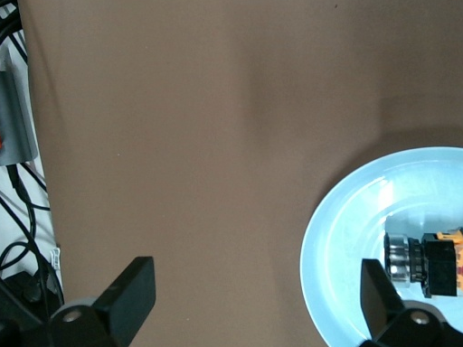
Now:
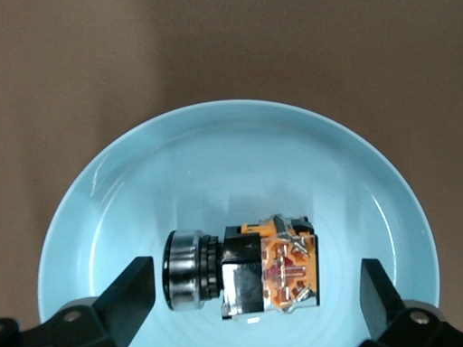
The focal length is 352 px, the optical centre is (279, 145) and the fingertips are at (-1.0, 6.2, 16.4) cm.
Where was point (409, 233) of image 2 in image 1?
out of view
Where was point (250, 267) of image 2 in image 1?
[446, 263]
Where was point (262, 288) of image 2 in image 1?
[456, 280]
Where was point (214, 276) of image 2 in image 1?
[420, 267]
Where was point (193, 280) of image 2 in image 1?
[406, 268]
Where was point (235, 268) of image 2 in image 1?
[435, 263]
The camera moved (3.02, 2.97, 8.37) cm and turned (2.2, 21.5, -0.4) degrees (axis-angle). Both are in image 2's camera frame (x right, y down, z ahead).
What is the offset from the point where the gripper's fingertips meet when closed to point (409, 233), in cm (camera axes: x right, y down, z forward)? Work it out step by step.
Match in image 1: out of view, so can't triangulate
Depth ~ 17.0 cm
Right of the camera = (x - centre x) * depth / focal length = (409 - 279) * 17.0 / 352 = 6.3 cm
Down from the camera = (y - centre y) * depth / focal length = (233 - 145) * 17.0 / 352 = 4.2 cm
From the fingertips = (right, down, depth) - fingertips = (6.3, 4.2, 17.0) - (-1.0, 6.2, 16.4) = (7.3, -2.0, 0.6) cm
Between the fingers? no
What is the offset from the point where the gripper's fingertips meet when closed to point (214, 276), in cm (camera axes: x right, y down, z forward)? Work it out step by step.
Match in image 1: (420, 267)
Lens distortion: small
With the camera's turn undone = (420, 267) rotated by (-2.2, -21.5, 0.4) degrees = (281, 274)
Shift in x = 281 - 214 = 67 px
Pixels from centre = 281 - 279 = 2 px
Depth = (focal length * move right - pixels from centre * move ahead) / shift = (352 * 3.02 - 2 * 8.37) / 67 = (1063.04 - 16.74) / 67 = 1046.3 / 67 = 15.6 cm
Right of the camera = (x - centre x) * depth / focal length = (214 - 279) * 15.6 / 352 = -2.9 cm
Down from the camera = (y - centre y) * depth / focal length = (276 - 145) * 15.6 / 352 = 5.8 cm
From the fingertips = (right, down, depth) - fingertips = (-2.9, 5.8, 15.6) - (-1.0, 6.2, 16.4) = (-1.9, -0.4, -0.8) cm
Between the fingers? yes
